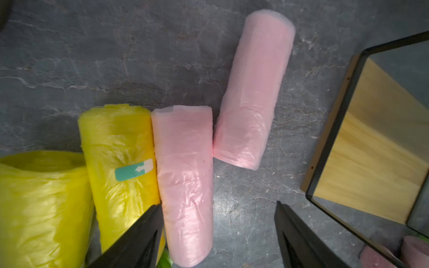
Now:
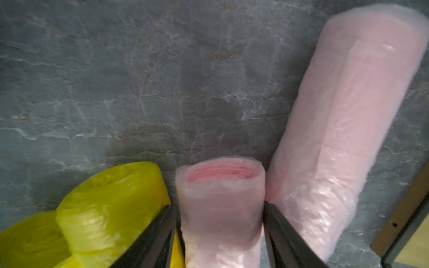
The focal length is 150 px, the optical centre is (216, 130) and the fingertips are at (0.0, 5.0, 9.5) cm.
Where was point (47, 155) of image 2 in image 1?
[43, 101]
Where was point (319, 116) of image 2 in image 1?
[241, 71]
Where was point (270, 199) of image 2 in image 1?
[217, 131]
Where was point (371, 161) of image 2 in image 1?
[274, 100]
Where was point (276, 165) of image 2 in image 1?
[221, 108]
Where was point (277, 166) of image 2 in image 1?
[221, 109]
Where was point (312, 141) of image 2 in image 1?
[238, 85]
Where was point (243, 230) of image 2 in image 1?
[195, 138]
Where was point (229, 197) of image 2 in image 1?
[186, 115]
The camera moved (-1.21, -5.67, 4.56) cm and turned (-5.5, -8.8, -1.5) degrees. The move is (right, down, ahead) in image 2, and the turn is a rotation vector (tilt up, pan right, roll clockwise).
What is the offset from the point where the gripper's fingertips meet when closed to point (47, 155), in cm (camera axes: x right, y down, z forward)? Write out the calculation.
In image 1: (43, 101)
Lens distortion: small
With the camera's turn undone = (43, 101) rotated by (5.5, 8.8, 1.5) degrees = (87, 87)
Parallax in y = 87 − 155 = -68 px
Pixels from centre = 87 − 130 = -43 px
Depth = (focal length × move down − pixels from centre × move ahead) ÷ parallax = (150 × (-5.67) − (-43) × 4.56) ÷ (-68) = (-850.5 − (-196.08)) ÷ (-68) = -654.42 ÷ (-68) = 9.6 cm
Right of the camera = (x − centre x) × depth ÷ focal length = (47 − 216) × 9.6 ÷ 150 = -10.8 cm
Down from the camera = (y − centre y) × depth ÷ focal length = (155 − 130) × 9.6 ÷ 150 = 1.6 cm
From the fingertips = (right, down, depth) − fingertips = (-10.8, 1.6, 9.6) − (0.0, 5.0, 9.5) = (-10.8, -3.4, 0.1) cm
Would closing now pinch that exact spot? no
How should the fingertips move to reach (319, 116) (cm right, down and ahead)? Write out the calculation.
In image 1: (241, 71)
Lens distortion: small
With the camera's turn undone = (241, 71) rotated by (5.5, 8.8, 1.5) degrees = (269, 52)
Parallax in y = 52 − 116 = -64 px
Pixels from centre = 52 − 130 = -78 px
Depth = (focal length × move down − pixels from centre × move ahead) ÷ parallax = (150 × (-5.67) − (-78) × 4.56) ÷ (-64) = (-850.5 − (-355.68)) ÷ (-64) = -494.82 ÷ (-64) = 7.7 cm
Right of the camera = (x − centre x) × depth ÷ focal length = (319 − 216) × 7.7 ÷ 150 = 5.3 cm
Down from the camera = (y − centre y) × depth ÷ focal length = (116 − 130) × 7.7 ÷ 150 = -0.7 cm
From the fingertips = (right, down, depth) − fingertips = (5.3, -0.7, 7.7) − (0.0, 5.0, 9.5) = (5.3, -5.7, -1.8) cm
Would closing now pinch that exact spot? no
